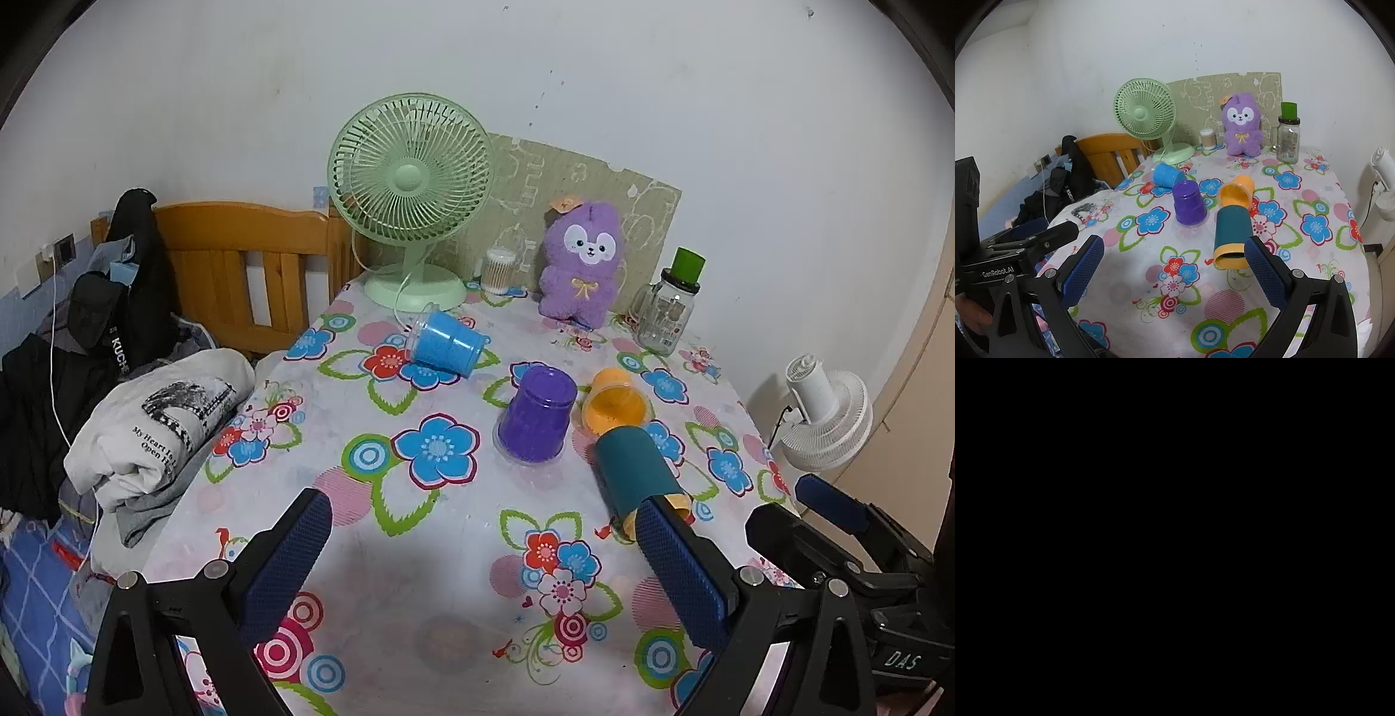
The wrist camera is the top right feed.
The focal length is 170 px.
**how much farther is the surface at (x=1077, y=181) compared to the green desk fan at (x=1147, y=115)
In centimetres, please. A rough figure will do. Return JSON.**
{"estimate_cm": 44}

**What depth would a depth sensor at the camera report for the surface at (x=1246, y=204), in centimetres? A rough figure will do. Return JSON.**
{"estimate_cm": 35}

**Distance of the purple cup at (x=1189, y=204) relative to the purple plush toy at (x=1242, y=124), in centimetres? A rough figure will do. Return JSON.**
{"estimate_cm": 35}

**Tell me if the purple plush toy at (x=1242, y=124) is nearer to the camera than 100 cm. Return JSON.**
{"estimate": true}

